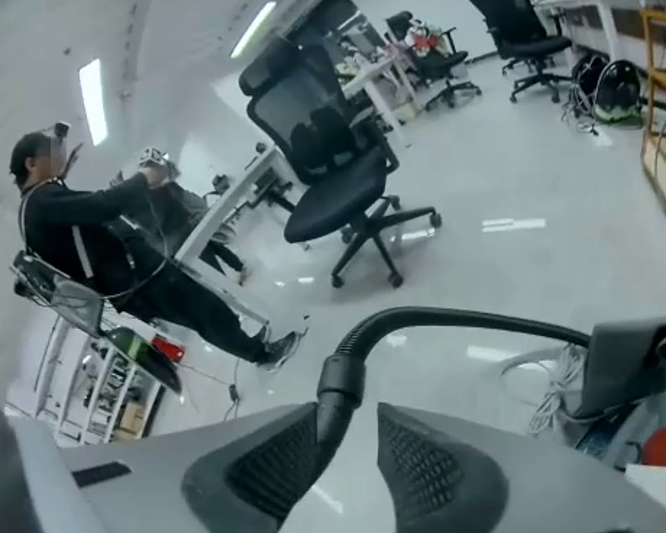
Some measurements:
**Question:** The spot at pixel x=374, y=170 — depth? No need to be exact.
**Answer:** About 80 cm.

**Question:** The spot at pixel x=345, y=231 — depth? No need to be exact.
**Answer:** About 146 cm.

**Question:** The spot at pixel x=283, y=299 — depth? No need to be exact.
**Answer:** About 162 cm.

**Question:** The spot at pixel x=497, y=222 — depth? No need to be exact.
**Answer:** About 82 cm.

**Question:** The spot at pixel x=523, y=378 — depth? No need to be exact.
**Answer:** About 43 cm.

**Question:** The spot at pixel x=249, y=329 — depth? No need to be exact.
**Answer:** About 168 cm.

